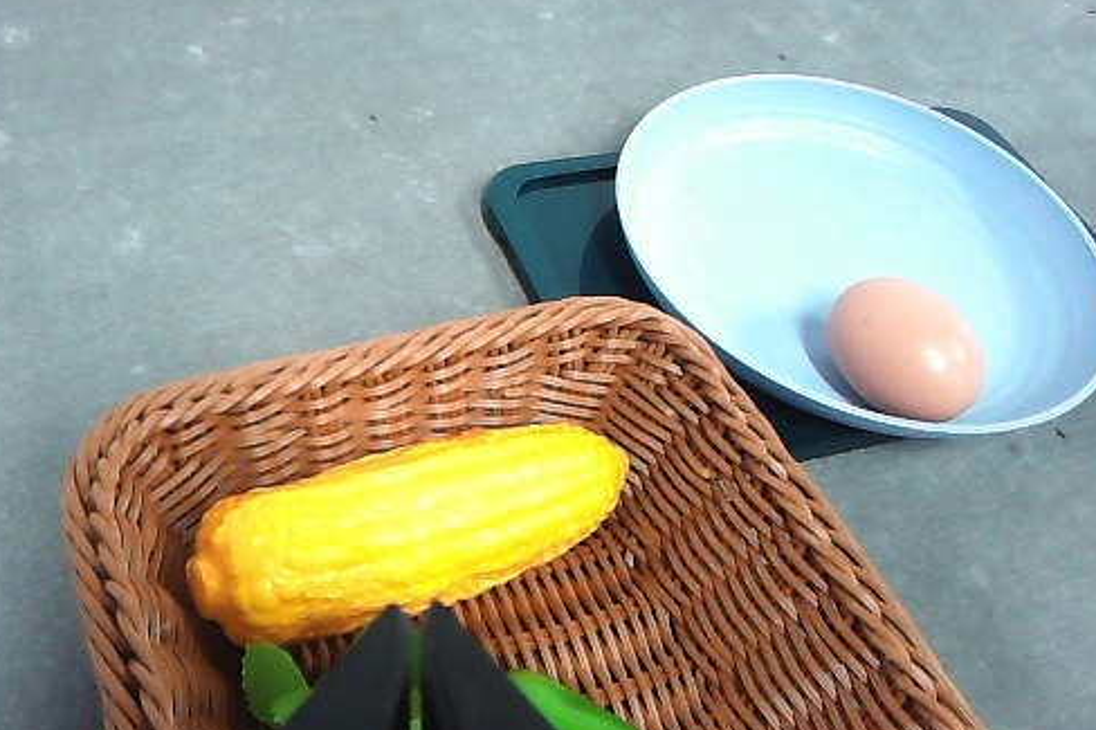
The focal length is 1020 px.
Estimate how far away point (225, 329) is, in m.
0.39
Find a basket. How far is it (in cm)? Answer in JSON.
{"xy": [722, 614], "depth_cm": 30.8}
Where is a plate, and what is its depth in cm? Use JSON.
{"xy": [771, 192], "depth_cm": 47.2}
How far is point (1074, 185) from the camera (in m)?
0.52
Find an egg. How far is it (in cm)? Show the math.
Position in the image: (906, 349)
Edges: (846, 290), (965, 409)
Apparent size = sqrt((965 - 846)^2 + (409 - 290)^2) = 168 px
Physical size ≈ 6.3 cm
Distance from the camera = focal length * physical size / apparent size = 1020 * 6.3 / 168 = 38.2 cm
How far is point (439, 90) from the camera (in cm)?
49.6
